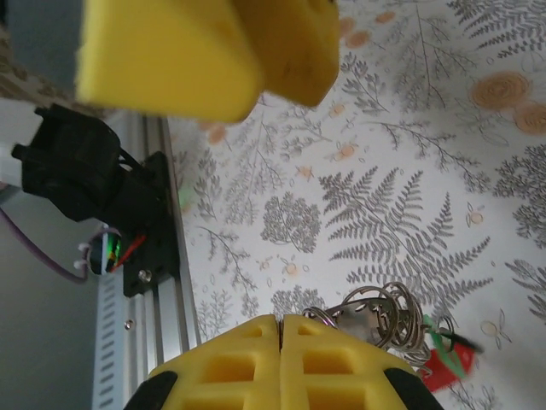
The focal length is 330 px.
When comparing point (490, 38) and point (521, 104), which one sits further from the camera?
point (490, 38)

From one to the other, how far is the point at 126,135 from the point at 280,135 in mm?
314

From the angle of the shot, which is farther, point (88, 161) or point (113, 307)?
point (113, 307)

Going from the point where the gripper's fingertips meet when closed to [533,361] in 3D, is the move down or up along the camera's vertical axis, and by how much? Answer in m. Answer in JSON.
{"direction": "down", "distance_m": 0.050}

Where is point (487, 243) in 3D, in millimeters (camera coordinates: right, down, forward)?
(141, 25, 219)

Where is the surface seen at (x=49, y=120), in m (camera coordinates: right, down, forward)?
(-0.203, -0.076, 0.297)

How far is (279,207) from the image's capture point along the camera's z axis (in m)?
0.321

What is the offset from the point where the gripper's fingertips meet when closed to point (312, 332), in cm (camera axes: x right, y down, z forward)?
(0.8, -0.5, -1.3)

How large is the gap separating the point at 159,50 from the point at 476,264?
0.227m

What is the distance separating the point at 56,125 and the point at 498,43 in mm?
400

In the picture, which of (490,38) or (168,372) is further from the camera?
(490,38)

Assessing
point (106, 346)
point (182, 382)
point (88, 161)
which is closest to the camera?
point (182, 382)

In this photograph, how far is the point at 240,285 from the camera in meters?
0.299

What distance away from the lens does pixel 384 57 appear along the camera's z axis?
0.349 m

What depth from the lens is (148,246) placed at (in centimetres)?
37.2

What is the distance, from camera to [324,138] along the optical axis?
0.335 metres

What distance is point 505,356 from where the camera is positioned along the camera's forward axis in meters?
0.188

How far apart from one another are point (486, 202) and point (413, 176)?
0.056 metres

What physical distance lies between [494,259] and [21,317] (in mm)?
550

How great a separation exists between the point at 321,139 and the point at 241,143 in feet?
0.344

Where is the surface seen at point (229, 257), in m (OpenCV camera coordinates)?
(-0.045, 0.051, 0.321)

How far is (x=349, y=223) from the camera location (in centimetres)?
27.6

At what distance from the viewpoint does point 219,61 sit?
6.8cm

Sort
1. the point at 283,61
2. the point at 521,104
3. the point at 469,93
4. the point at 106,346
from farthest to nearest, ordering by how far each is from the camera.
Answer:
the point at 106,346 > the point at 469,93 > the point at 521,104 > the point at 283,61

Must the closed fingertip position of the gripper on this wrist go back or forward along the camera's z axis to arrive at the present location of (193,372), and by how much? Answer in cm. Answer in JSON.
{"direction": "back", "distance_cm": 2.9}

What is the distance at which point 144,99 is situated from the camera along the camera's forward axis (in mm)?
71

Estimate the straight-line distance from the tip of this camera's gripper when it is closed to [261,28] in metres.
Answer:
0.094
